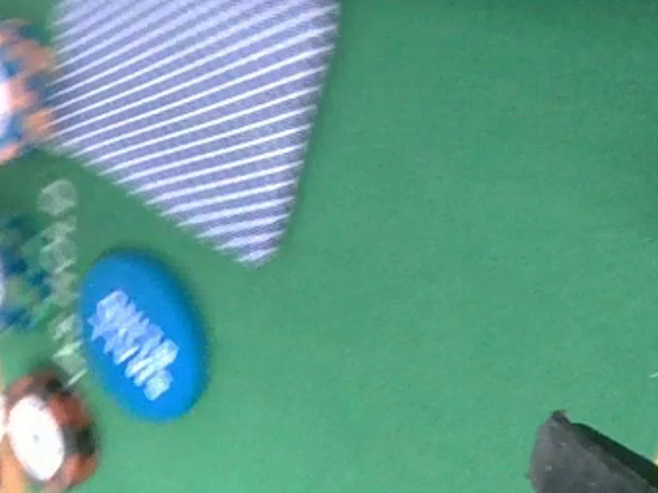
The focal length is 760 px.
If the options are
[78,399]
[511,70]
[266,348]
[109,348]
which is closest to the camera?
[511,70]

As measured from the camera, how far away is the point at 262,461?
19.4cm

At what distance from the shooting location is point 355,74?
0.495 feet

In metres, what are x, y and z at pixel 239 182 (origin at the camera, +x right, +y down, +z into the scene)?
(-0.021, -0.015, 0.171)

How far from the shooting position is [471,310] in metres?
0.150

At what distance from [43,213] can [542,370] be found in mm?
151

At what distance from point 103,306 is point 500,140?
122 millimetres

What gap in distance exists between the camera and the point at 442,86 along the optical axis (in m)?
0.142

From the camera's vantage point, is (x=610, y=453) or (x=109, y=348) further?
(x=109, y=348)

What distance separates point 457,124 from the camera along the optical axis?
0.466 feet

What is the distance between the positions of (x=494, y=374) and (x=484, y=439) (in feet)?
0.048

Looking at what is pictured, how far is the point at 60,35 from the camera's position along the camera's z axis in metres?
0.197

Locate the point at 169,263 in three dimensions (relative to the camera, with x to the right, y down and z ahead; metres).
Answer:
(-0.042, 0.005, 0.196)

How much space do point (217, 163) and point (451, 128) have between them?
0.057 m

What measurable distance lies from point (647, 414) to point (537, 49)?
64 mm

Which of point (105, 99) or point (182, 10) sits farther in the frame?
point (105, 99)

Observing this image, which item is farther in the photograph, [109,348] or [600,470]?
[109,348]

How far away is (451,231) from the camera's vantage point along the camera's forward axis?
14.8 cm

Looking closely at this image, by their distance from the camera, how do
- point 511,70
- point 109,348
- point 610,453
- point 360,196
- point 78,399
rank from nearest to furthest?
point 610,453
point 511,70
point 360,196
point 109,348
point 78,399

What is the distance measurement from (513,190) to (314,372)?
6.5 centimetres

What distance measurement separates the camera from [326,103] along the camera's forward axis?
15.6cm

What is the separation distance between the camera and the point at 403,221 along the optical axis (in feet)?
0.505

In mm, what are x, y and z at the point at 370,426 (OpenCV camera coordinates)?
(9, 39, 171)
